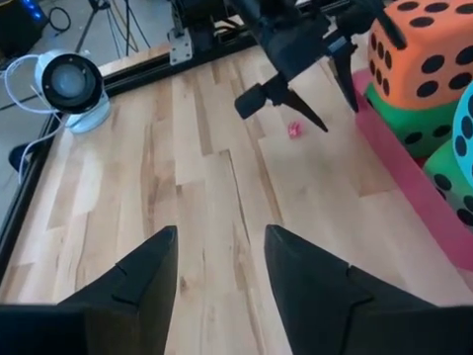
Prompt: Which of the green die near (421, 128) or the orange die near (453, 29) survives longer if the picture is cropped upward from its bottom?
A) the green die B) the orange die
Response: B

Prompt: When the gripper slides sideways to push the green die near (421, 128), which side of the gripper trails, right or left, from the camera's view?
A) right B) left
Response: B

